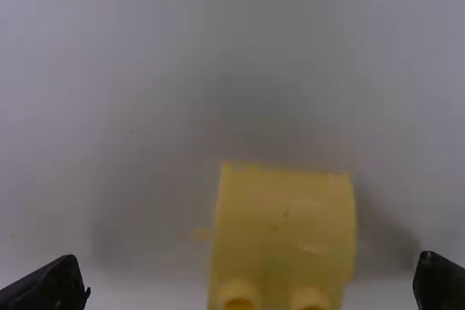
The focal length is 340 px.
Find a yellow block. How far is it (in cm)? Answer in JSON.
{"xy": [285, 243], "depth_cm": 7.5}
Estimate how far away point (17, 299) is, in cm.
7.0
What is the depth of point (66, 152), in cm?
8.6
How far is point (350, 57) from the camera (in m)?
0.073
